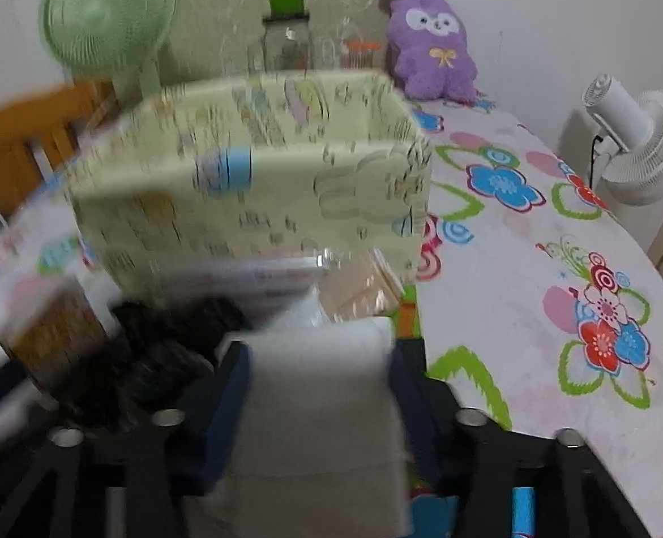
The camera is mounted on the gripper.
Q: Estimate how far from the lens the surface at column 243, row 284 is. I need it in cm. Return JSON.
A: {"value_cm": 17.2}
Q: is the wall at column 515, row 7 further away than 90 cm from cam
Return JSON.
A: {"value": false}
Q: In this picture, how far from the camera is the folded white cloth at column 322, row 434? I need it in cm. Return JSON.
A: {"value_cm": 11.0}
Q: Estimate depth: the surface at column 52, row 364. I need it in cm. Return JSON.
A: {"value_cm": 10.6}
